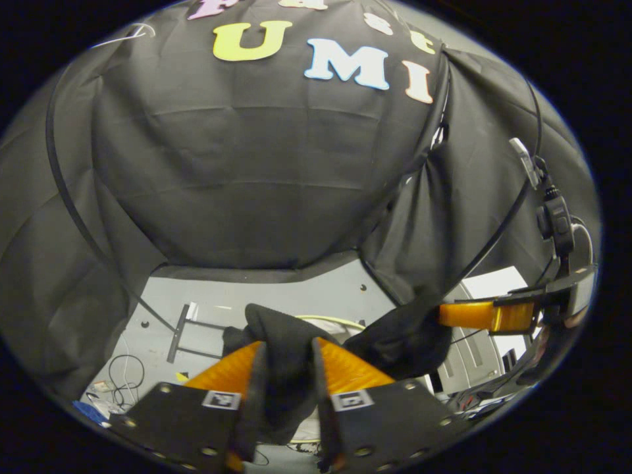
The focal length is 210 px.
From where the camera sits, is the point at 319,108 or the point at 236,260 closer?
the point at 319,108

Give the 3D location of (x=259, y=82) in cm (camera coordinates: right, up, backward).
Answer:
(-17.7, 64.0, -54.3)

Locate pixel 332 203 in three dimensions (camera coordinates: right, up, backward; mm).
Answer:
(76, 174, -943)

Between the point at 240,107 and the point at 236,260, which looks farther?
the point at 236,260

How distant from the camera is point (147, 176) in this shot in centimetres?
62.1

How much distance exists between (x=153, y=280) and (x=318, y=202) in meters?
1.006

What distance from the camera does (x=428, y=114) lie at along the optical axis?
719 millimetres

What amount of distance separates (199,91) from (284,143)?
41.6cm

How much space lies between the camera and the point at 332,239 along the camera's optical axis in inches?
42.85

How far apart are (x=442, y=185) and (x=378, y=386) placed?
43.56 inches

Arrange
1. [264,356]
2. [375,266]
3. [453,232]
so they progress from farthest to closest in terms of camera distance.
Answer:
[375,266], [453,232], [264,356]

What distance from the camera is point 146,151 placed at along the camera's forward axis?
1.827 ft

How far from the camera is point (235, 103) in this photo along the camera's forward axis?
22.32 inches

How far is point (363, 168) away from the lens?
860mm

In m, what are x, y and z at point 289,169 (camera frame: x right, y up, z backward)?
(-0.100, 0.306, -0.794)

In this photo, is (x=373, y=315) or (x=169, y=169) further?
(x=373, y=315)

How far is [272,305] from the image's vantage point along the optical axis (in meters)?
0.945

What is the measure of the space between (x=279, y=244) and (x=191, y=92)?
88.2 centimetres

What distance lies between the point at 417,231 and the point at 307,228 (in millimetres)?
593

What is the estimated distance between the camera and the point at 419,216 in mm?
1016

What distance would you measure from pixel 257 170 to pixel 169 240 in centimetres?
59.5

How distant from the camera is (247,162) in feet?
2.390

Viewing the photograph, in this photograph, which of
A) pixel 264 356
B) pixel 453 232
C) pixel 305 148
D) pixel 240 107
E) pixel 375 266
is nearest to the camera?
pixel 264 356
